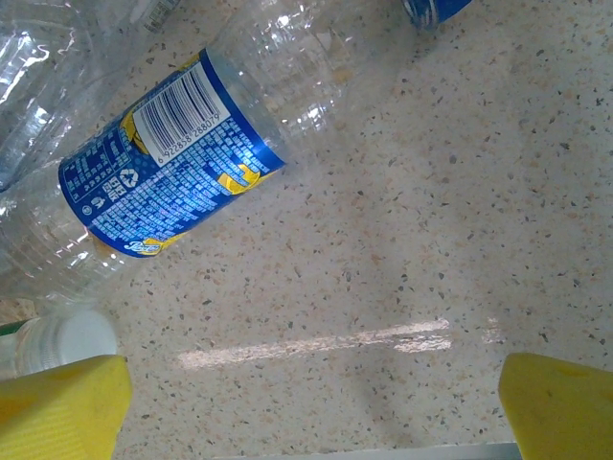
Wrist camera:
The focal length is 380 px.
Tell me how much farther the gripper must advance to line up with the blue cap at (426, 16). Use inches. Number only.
4.4
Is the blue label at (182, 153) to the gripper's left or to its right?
left
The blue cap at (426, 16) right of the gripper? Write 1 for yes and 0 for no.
1
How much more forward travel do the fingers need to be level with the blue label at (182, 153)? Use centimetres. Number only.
6.6
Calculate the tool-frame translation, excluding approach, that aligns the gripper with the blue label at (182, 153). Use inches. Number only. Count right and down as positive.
(-1.8, -1.5)
